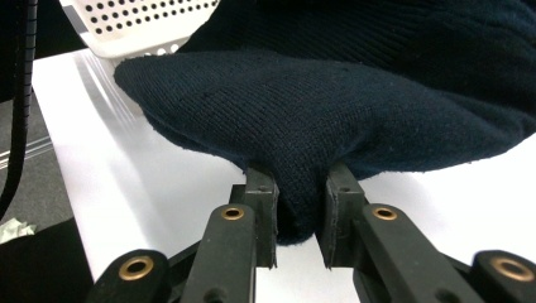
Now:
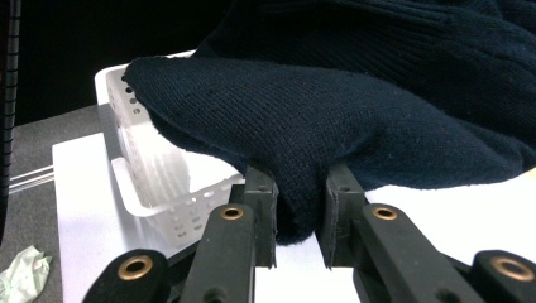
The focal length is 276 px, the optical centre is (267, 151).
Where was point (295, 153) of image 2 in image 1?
moved
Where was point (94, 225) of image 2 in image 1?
[72, 108]
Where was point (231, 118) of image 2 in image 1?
moved
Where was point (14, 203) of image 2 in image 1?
out of view
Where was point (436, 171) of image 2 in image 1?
moved
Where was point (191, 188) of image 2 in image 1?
hidden
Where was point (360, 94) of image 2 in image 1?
on the gripper
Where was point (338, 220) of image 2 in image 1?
on the gripper
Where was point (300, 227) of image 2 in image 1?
on the gripper
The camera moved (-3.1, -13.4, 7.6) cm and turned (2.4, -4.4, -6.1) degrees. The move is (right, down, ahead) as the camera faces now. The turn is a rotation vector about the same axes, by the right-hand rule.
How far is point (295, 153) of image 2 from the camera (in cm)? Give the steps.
Match in image 1: it moved, so can't triangulate
Depth: about 8.3 cm
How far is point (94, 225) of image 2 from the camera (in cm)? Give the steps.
Match in image 1: (72, 108)
Lens distortion: small
With the camera's turn undone = (72, 108) rotated by (-2.4, 4.4, 6.1) degrees = (108, 103)
Shift in y = 103 - 225 = -122 px
Pixels from centre = 103 - 151 = -48 px
Depth = (focal length * move down - pixels from centre * move ahead) / shift = (276 * (-13.4) - (-48) * 7.6) / (-122) = (-3698.4 - (-364.8)) / (-122) = -3333.6 / (-122) = 27.3 cm
